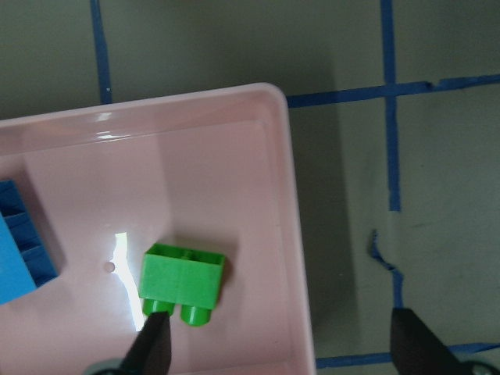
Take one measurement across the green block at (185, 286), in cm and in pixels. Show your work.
Real size ≈ 6.4 cm
Opposite edges: (140, 278), (219, 292)
Size in pixels = √((219 - 140)² + (292 - 278)²) = 80 px
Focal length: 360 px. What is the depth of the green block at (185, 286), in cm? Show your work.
Distance from the camera = focal length × real size / size in pixels = 360 × 6.4 / 80 = 28.8 cm
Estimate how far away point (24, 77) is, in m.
0.31
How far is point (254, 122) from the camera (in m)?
0.31
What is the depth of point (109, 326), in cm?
33.1
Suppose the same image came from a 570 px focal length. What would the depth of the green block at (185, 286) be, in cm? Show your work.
Distance from the camera = focal length × real size / size in pixels = 570 × 6.4 / 80 = 45.6 cm
